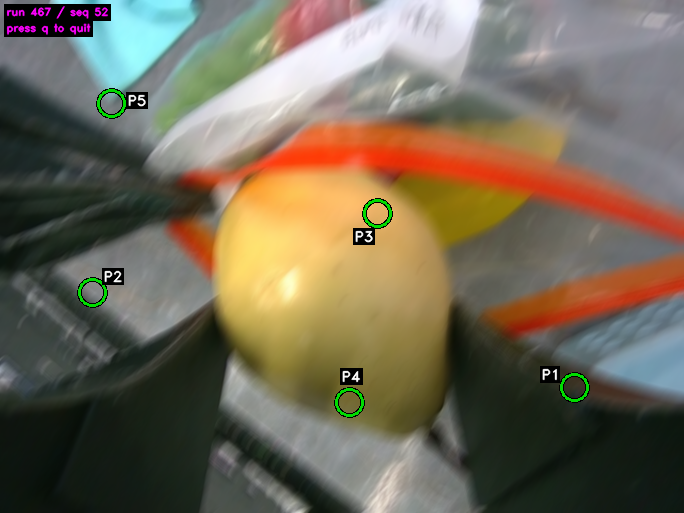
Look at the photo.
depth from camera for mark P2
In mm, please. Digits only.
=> 298
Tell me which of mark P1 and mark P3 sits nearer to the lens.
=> mark P1
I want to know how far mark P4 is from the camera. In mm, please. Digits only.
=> 109
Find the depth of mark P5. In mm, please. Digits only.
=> 304
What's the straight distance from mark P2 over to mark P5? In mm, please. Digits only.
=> 140
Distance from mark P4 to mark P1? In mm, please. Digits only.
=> 56
